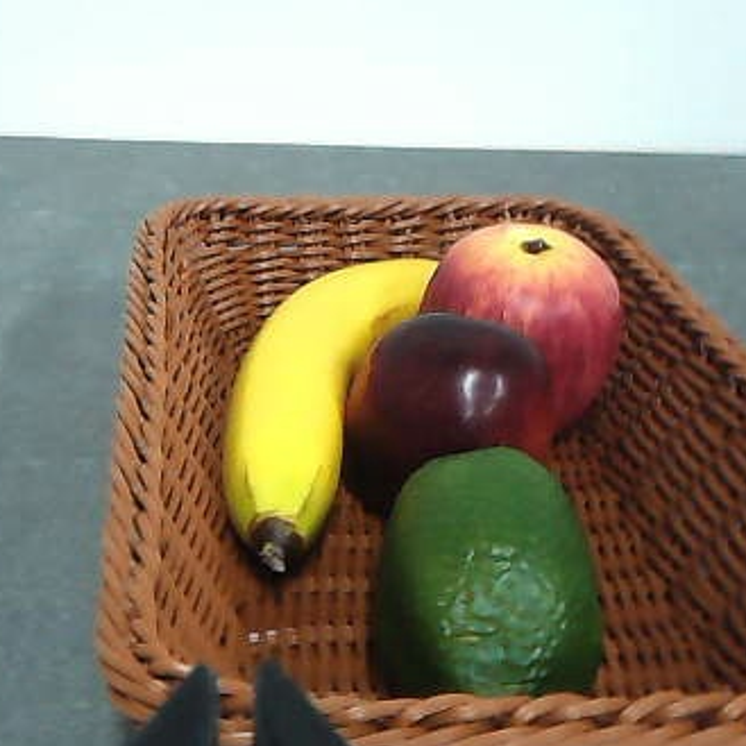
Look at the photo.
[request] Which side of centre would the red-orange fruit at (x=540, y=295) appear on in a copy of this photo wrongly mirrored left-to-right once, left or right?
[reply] left
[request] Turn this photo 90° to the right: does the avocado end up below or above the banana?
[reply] below
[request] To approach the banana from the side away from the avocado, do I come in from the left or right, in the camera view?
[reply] left
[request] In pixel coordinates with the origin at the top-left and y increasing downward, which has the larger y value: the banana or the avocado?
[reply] the avocado
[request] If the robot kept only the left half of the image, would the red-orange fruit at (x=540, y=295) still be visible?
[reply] no
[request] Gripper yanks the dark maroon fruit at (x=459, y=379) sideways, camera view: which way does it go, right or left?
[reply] left
